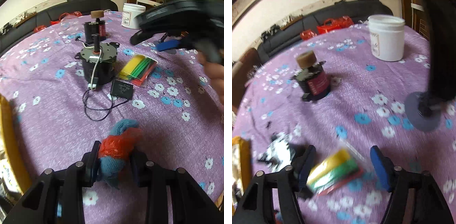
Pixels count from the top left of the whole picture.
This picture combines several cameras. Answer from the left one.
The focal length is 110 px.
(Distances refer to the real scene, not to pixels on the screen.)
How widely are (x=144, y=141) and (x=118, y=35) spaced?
30.9 cm

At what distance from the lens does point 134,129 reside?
103mm

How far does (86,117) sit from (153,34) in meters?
0.16

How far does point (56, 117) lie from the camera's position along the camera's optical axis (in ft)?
0.49

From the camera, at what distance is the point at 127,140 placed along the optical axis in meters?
0.09

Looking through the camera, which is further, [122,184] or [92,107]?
[92,107]

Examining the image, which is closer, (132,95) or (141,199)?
(141,199)

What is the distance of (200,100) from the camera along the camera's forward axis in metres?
0.18

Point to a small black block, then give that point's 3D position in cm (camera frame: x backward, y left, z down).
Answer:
[122, 89], at (-15.6, -1.5, -3.3)

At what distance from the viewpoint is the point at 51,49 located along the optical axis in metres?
0.23

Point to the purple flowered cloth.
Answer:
(54, 121)

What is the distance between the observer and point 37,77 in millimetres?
183

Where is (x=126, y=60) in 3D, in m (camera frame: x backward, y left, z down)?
(-0.209, -0.031, -0.111)

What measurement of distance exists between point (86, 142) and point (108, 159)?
0.197ft

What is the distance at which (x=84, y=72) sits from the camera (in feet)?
0.55

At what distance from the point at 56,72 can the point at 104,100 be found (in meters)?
0.12

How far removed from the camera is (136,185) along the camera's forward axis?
0.11m

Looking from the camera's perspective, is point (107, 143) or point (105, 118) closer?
point (107, 143)

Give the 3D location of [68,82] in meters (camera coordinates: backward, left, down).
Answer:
(-0.175, 0.079, -0.053)
